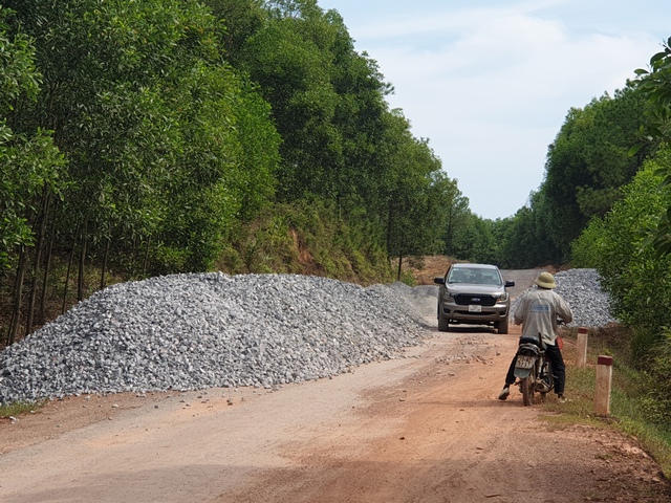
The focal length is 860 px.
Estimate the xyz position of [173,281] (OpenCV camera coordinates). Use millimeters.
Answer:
(-3956, 730, 20953)

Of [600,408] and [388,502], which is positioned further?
[600,408]

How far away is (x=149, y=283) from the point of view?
66.8ft

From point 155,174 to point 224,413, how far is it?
10.9 m

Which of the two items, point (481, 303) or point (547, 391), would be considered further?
point (481, 303)

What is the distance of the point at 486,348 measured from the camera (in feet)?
72.5

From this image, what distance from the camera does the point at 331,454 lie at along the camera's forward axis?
9.45 m

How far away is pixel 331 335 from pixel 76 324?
20.5ft

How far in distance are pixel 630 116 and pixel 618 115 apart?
1091mm

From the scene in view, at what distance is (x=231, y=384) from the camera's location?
15273mm

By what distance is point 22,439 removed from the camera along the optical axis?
11.0 meters

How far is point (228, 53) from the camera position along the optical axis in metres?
54.1

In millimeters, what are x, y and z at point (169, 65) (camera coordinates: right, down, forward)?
(-4025, -4507, 20781)

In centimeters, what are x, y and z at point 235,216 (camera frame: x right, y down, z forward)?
(-455, -160, 3897)

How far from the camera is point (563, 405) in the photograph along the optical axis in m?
12.7

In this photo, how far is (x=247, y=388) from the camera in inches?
598

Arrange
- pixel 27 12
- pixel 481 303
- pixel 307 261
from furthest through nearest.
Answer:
pixel 307 261 > pixel 481 303 > pixel 27 12

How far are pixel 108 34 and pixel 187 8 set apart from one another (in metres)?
5.99

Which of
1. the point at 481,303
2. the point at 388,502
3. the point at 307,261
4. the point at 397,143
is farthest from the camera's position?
the point at 397,143

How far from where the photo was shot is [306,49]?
55406mm

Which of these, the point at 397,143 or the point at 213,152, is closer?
the point at 213,152

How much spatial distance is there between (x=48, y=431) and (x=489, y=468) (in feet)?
20.0

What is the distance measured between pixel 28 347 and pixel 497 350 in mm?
11340
